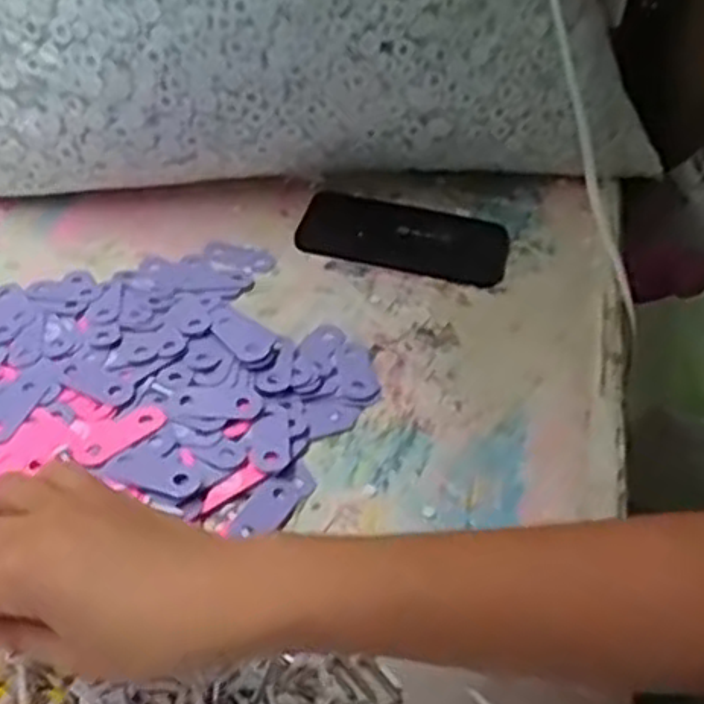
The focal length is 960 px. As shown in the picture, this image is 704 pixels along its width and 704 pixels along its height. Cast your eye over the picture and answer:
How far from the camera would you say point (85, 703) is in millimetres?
463

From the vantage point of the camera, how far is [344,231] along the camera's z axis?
77.1 centimetres

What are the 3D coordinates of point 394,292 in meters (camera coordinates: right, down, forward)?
(0.032, -0.045, 0.730)

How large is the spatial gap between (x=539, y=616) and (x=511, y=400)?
0.844 ft

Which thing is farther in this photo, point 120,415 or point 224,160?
point 224,160

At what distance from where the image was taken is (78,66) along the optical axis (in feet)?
2.20

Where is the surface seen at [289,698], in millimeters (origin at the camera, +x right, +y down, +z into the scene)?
(-30, 165, 461)

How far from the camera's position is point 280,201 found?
80.8 centimetres

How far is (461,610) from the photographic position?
408 millimetres

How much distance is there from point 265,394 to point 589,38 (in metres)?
0.39

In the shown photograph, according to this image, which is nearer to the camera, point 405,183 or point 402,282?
point 402,282

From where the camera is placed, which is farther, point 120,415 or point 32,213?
point 32,213

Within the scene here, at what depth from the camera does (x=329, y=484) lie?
1.940 feet

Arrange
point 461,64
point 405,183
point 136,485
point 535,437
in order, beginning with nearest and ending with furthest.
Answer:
point 136,485
point 535,437
point 461,64
point 405,183

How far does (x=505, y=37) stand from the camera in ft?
2.33

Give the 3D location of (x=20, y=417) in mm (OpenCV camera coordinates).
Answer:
(-207, 41, 597)

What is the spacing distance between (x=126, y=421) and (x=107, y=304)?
12.2 centimetres

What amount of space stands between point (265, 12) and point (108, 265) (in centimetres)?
23.1

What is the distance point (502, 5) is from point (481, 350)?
0.25 meters

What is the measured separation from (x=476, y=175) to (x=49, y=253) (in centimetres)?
35.8

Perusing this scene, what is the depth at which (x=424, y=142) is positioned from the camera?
74.8cm

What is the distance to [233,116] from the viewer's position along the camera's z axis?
2.273 feet

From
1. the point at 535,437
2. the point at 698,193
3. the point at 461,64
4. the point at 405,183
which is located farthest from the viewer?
the point at 698,193
